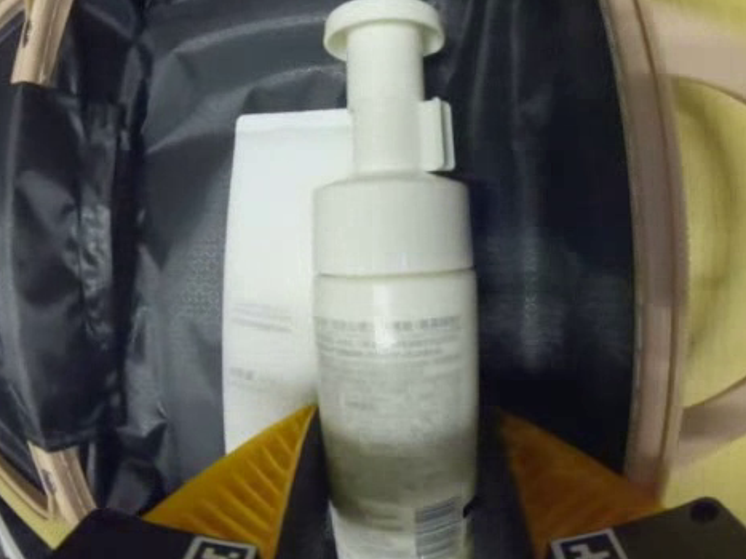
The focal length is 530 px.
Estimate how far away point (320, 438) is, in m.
0.130
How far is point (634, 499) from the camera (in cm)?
8.3
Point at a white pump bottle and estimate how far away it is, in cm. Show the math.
Location: (393, 286)
Opposite edges: (314, 296), (476, 289)
Span in the image = √((476 - 314)² + (296 - 289)²) = 162 px
Physical span ≈ 3.7 cm
Depth = focal length · physical span / span in the image = 530 · 3.7 / 162 = 12.1 cm
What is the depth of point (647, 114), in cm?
10.6
